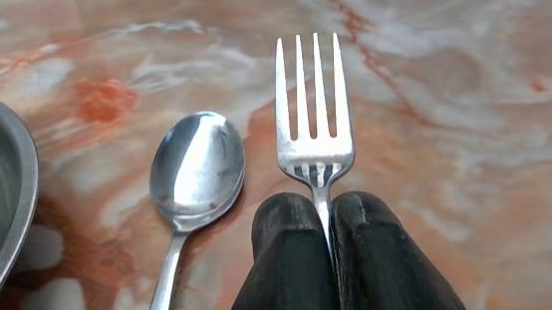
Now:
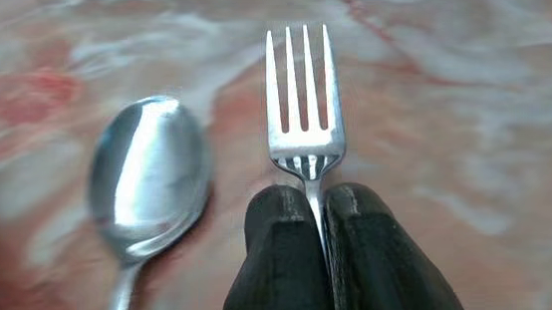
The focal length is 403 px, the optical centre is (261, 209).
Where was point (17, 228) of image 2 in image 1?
[92, 200]
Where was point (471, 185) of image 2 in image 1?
[445, 205]
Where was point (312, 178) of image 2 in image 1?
[320, 186]
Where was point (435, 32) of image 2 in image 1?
[434, 84]
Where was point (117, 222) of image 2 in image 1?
[174, 201]
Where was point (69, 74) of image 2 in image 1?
[133, 87]
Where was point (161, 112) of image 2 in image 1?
[212, 123]
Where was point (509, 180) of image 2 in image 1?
[475, 204]
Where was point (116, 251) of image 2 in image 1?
[169, 223]
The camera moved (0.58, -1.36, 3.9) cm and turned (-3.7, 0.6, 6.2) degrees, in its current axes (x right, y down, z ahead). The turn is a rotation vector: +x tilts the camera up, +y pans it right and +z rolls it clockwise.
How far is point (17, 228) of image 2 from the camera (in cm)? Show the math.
In image 1: (92, 200)
Lens distortion: small
With the camera's turn undone = (92, 200) rotated by (3.7, -0.6, -6.2) degrees = (85, 193)
Disparity in x = 85 - 17 = 68 px
Pixels from centre = 85 - 261 = -176 px
Depth = (focal length * move right - pixels from centre * move ahead) / disparity = (403 * 0.58 - (-176) * 3.9) / 68 = (233.74 - (-686.4)) / 68 = 920.14 / 68 = 13.5 cm
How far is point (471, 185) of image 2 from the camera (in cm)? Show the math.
In image 1: (445, 205)
Lens distortion: small
With the camera's turn undone = (445, 205) rotated by (3.7, -0.6, -6.2) degrees = (438, 159)
Disparity in x = 438 - 471 = -33 px
Pixels from centre = 438 - 261 = 177 px
Depth = (focal length * move right - pixels from centre * move ahead) / disparity = (403 * 0.58 - 177 * 3.9) / (-33) = (233.74 - 690.3) / (-33) = -456.56 / (-33) = 13.8 cm
